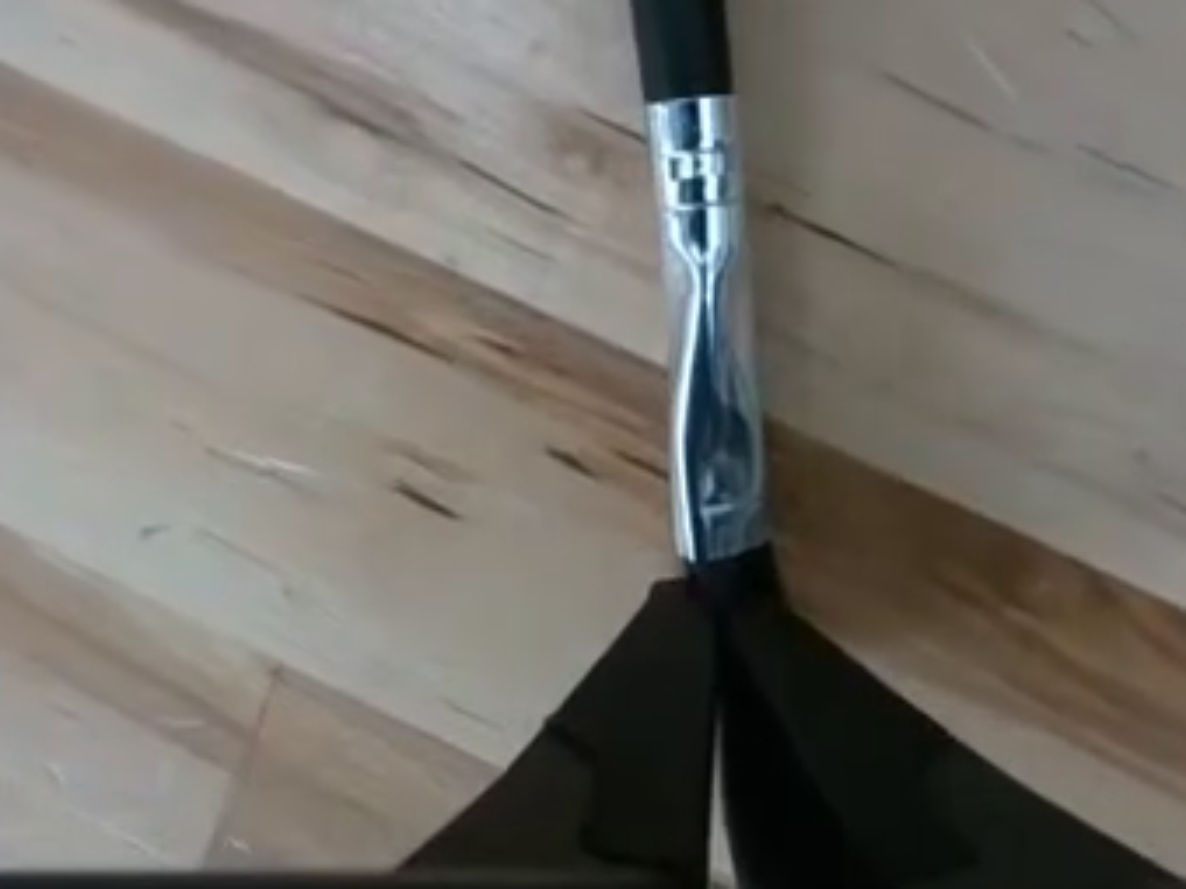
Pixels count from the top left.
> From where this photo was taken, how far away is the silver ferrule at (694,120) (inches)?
approximately 3.7 inches
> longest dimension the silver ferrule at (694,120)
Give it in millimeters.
approximately 39 millimeters
